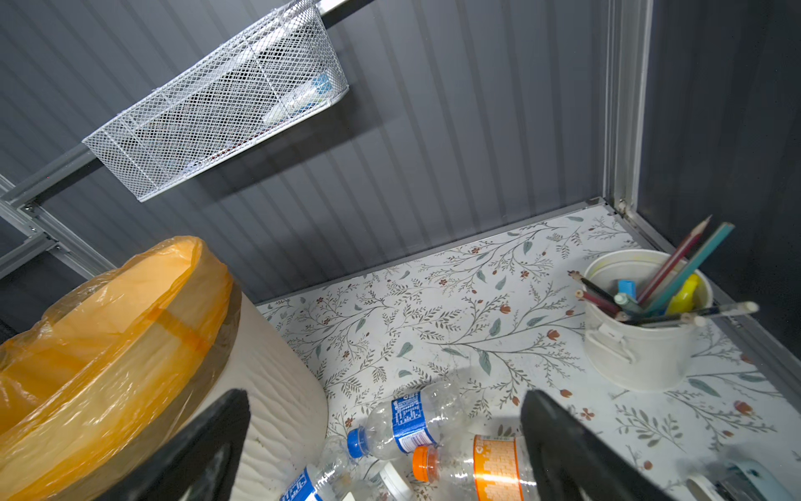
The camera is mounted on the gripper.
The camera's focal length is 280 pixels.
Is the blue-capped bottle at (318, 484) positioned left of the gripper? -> yes
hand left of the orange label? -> yes
